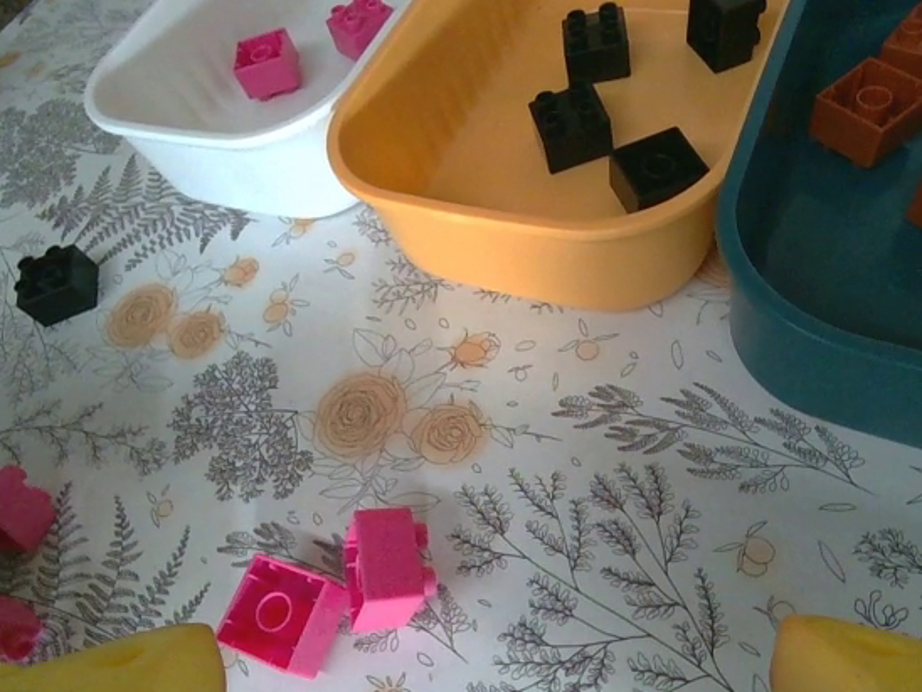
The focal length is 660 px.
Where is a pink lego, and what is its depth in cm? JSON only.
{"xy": [266, 59], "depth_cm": 37.9}
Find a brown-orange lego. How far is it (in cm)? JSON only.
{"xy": [879, 105], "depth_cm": 26.6}
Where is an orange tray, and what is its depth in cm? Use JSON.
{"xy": [434, 143], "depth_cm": 32.4}
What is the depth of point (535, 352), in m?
0.271
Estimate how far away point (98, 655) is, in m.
0.080
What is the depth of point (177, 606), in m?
0.252
